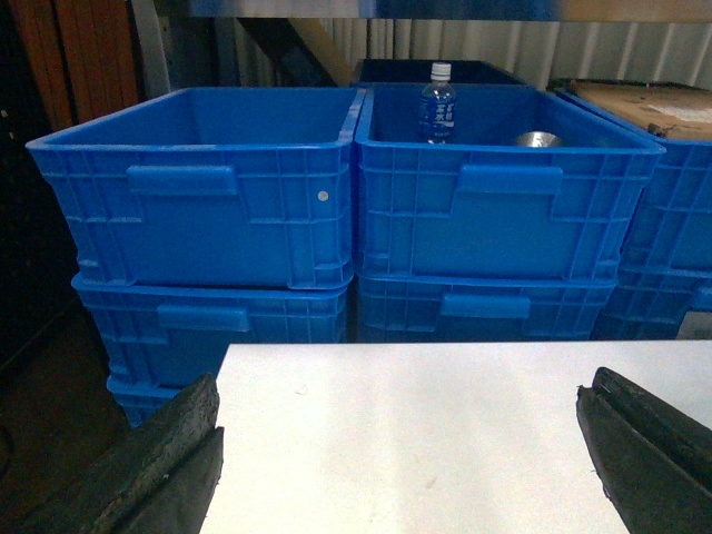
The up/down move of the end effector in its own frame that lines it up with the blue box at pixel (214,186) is 2.8 inches down.
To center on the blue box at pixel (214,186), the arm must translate left.
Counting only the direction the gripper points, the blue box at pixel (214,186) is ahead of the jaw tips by 13.2 inches.
